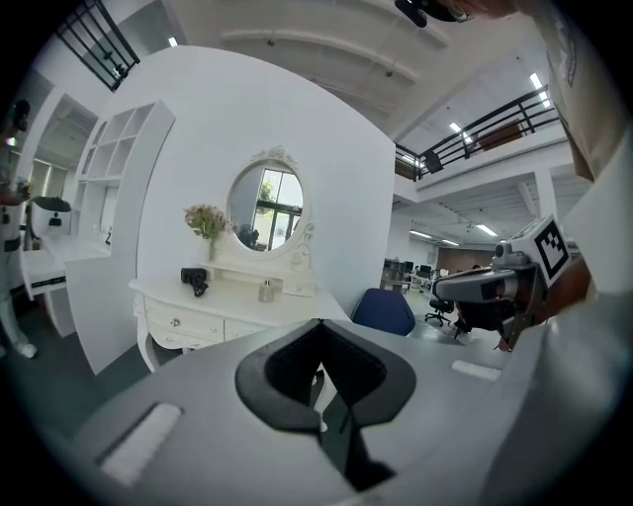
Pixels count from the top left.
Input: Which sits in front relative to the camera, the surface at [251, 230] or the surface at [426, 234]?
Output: The surface at [251, 230].
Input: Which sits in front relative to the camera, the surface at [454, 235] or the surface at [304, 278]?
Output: The surface at [304, 278].
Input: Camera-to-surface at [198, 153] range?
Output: ~73.2 cm.
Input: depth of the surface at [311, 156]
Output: ~86.8 cm.
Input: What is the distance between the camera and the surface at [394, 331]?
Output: ~85.9 cm.
